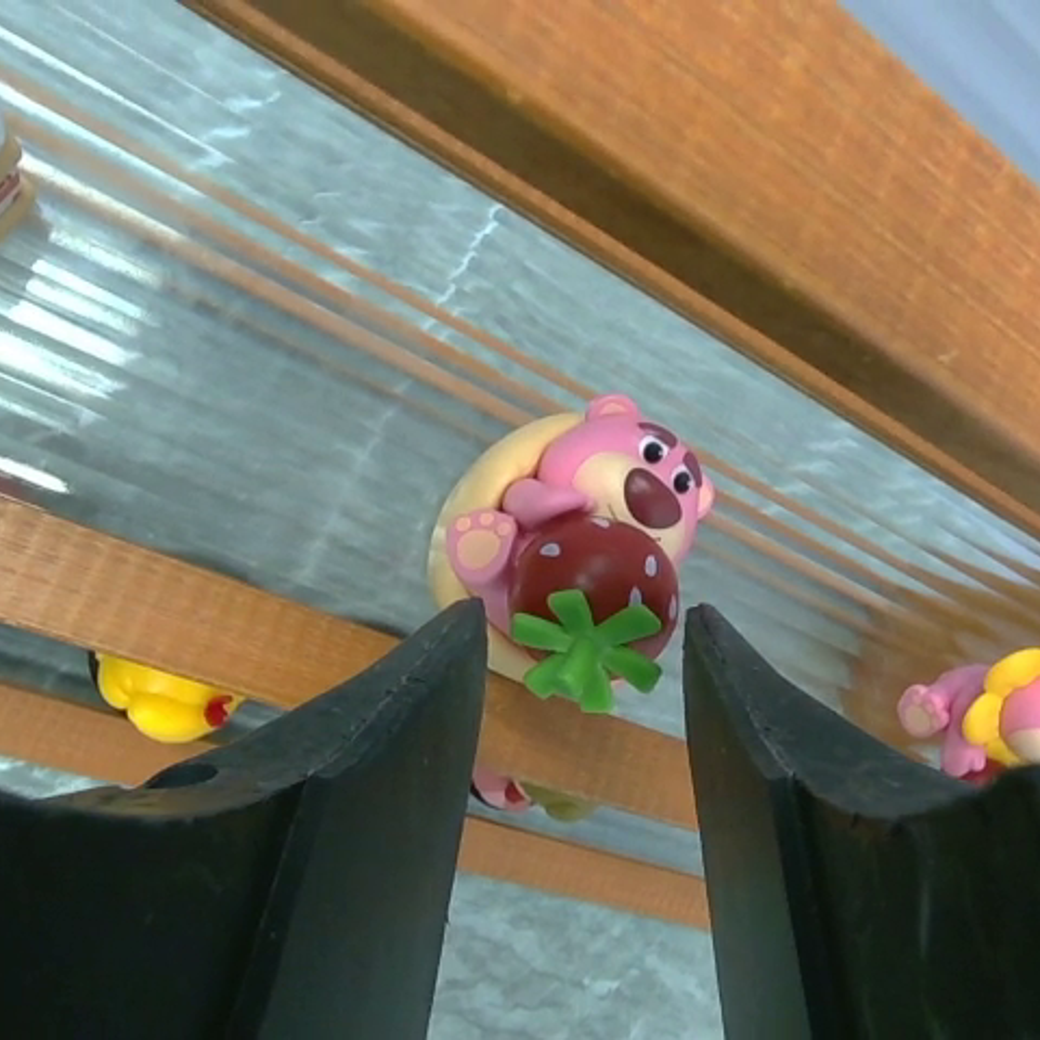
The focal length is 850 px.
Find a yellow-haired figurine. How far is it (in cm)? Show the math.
Pixel: (172, 709)
Opposite edges: (98, 687), (224, 725)
Span in the image = √((224 − 98)² + (725 − 687)²) = 132 px
Actual span ≈ 3.4 cm
Distance = focal length × actual span ÷ span in the image = 850 × 3.4 ÷ 132 = 21.9 cm
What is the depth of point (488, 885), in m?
0.340
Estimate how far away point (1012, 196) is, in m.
0.065
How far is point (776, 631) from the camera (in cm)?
41.1
